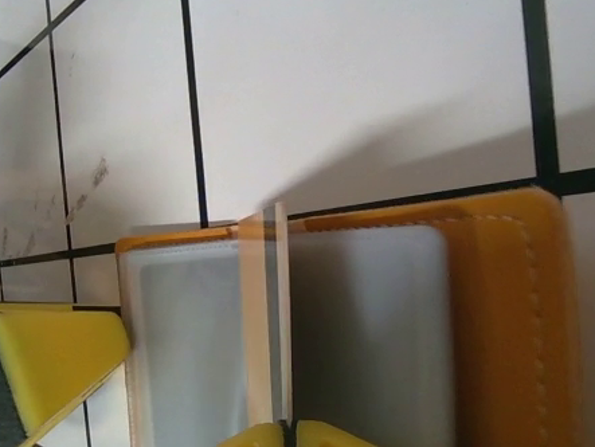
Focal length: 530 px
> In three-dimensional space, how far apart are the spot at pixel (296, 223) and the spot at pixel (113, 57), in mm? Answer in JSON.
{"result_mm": 117}
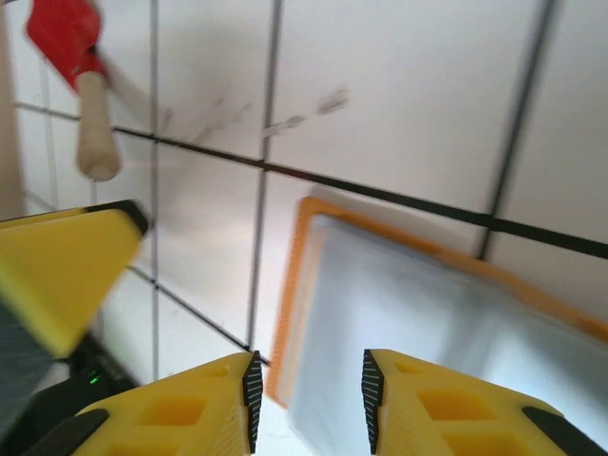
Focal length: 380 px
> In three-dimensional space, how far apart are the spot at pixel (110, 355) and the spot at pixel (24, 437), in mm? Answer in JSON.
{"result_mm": 83}
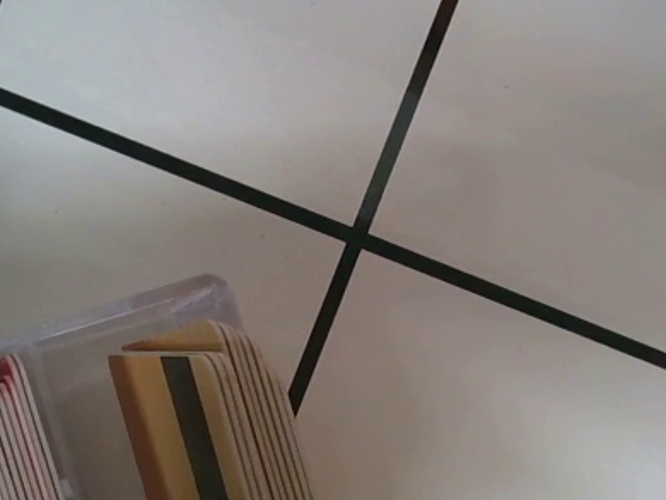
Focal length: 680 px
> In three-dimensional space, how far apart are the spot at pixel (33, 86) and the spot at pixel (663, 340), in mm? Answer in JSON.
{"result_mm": 164}
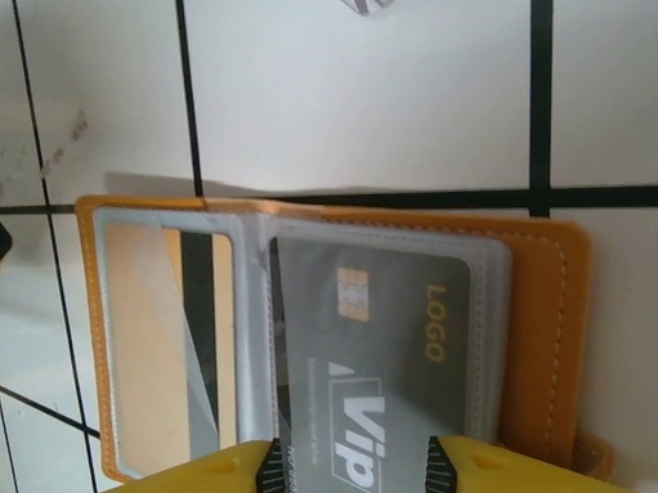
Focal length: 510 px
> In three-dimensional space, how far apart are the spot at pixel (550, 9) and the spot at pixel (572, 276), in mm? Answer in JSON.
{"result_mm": 47}
